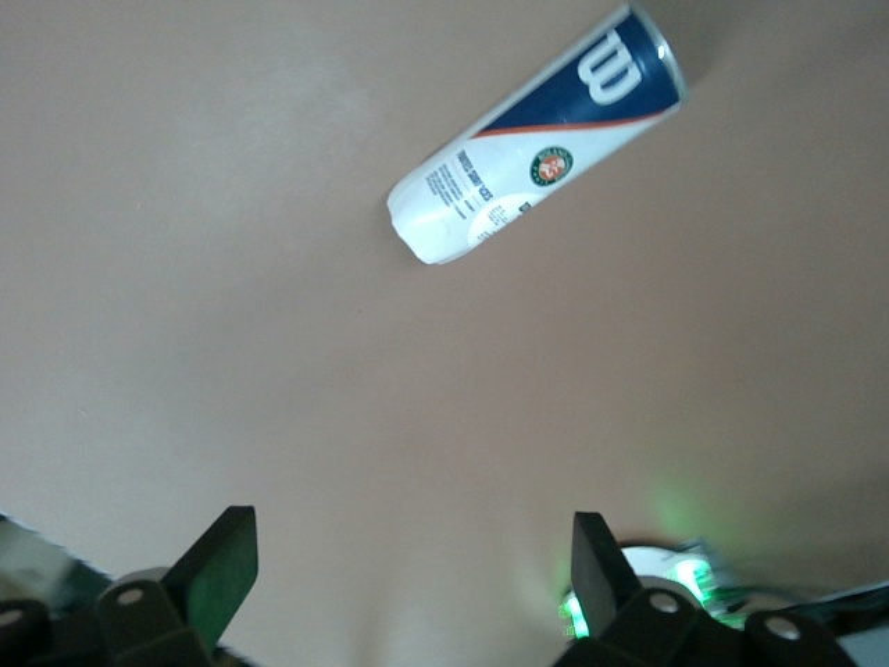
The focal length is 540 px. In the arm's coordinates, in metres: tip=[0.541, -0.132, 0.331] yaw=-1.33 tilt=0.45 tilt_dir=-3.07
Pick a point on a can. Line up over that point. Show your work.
Can: pixel (616, 84)
Going straight down, the gripper lands at: (463, 240)
Offset right in the image ≈ 0.095 m
Offset up in the image ≈ 0.104 m
Image right, in the arm's axes = (cos(yaw), sin(yaw)) = (cos(-1.33), sin(-1.33)) = (0.238, -0.971)
Image up, in the arm's axes = (-sin(yaw), cos(yaw)) = (0.971, 0.238)
Move = offset right × image right + offset up × image up = 0.095 × (0.238, -0.971) + 0.104 × (0.971, 0.238) = (0.124, -0.067) m
Target = tip + move = (0.541, -0.132) + (0.124, -0.067) = (0.665, -0.199) m
Length of the move = √(0.124² + (-0.067)²) = 0.141 m
Lined up already (within 0.02 m)? 0.141 ≥ 0.02, so no
